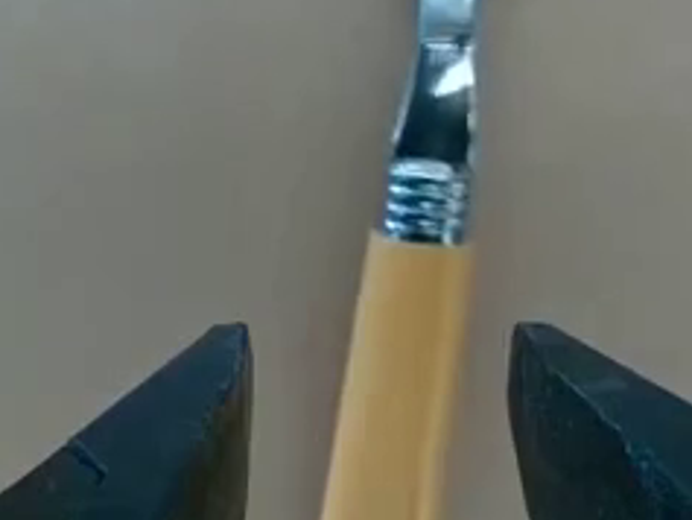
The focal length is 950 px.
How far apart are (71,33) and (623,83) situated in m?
0.076

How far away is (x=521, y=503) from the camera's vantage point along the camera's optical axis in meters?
0.154

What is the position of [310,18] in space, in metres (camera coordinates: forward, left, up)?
(0.124, 0.005, 0.032)

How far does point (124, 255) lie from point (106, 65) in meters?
0.026

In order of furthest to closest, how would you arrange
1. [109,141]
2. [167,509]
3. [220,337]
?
[109,141], [220,337], [167,509]

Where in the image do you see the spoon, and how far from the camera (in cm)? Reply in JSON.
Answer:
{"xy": [404, 278], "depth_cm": 12.4}

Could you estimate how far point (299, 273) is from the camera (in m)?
0.135

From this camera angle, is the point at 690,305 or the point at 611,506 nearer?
the point at 611,506

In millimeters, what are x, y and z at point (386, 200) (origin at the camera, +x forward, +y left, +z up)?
(124, -5, 8)

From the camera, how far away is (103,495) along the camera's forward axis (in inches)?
2.63

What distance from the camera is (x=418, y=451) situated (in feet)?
0.425

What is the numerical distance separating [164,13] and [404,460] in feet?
0.220

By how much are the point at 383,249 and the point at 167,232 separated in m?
0.031

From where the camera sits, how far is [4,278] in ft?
0.432

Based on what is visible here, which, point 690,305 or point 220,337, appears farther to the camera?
point 690,305

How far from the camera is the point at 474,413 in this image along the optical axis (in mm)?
147

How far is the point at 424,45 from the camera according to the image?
121mm

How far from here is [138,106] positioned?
0.126 m
